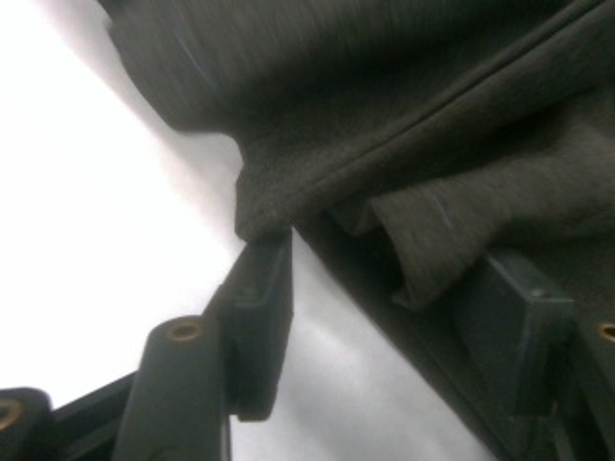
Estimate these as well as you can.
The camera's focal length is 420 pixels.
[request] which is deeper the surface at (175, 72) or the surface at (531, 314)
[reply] The surface at (175, 72)
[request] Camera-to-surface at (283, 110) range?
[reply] 12.4 centimetres
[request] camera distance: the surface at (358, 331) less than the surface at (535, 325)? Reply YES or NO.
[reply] NO
